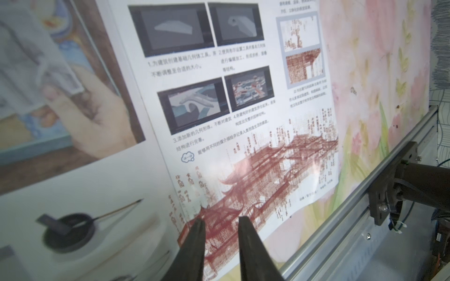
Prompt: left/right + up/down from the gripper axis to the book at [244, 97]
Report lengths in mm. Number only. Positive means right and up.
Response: (+16, +59)

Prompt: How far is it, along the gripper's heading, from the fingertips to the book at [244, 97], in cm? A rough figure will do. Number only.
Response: 6

